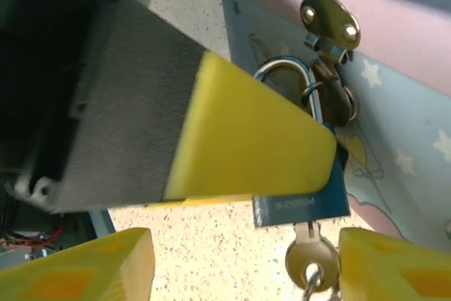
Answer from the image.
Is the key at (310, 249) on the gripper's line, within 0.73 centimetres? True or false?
false

